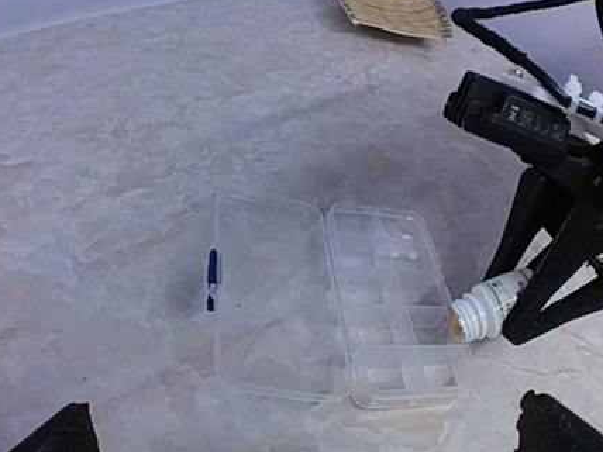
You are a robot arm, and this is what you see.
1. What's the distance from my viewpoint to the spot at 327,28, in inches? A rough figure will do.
22
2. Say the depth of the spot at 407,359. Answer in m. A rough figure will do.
0.26
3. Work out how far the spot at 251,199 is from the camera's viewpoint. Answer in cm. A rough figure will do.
33
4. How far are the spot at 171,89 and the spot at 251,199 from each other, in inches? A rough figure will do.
6
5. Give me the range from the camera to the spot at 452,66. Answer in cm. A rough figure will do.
56
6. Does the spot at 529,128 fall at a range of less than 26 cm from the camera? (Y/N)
Y
